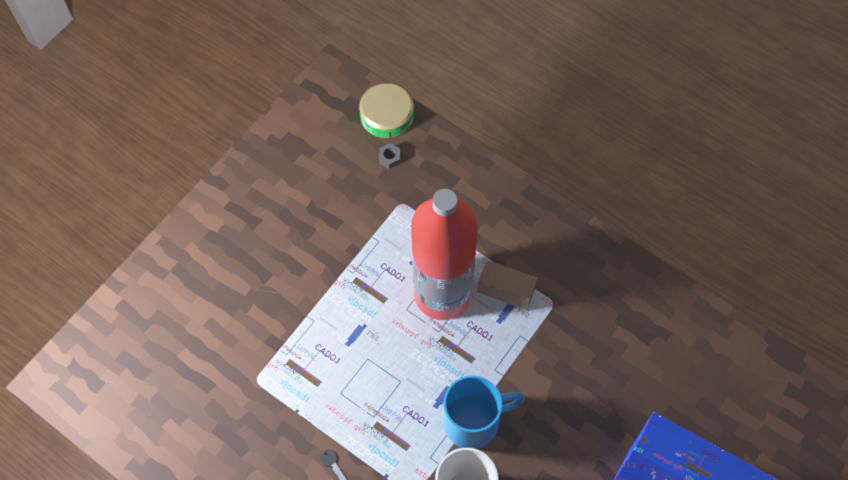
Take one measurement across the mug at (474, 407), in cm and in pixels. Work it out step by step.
Actual size ≈ 9.5 cm
Opposite edges: (449, 438), (493, 385)
Apparent size = √((493 − 449)² + (438 − 385)²) = 69 px
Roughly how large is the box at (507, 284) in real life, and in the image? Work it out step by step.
Actual size ≈ 7.8 cm
Opposite edges: (481, 275), (532, 294)
Apparent size = √((532 − 481)² + (294 − 275)²) = 54 px
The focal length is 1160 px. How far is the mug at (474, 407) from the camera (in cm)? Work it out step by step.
Distance from the camera = focal length × actual size ÷ apparent size = 1160 × 9.5 ÷ 69 = 159.7 cm
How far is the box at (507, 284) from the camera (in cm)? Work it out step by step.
Distance from the camera = focal length × actual size ÷ apparent size = 1160 × 7.8 ÷ 54 = 167.6 cm
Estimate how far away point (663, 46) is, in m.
2.84
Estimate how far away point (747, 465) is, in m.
1.41
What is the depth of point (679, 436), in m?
1.42
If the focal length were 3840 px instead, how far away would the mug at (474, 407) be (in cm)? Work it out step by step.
Distance from the camera = focal length × actual size ÷ apparent size = 3840 × 9.5 ÷ 69 = 528.7 cm
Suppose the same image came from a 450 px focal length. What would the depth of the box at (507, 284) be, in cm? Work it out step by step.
Distance from the camera = focal length × actual size ÷ apparent size = 450 × 7.8 ÷ 54 = 65.0 cm
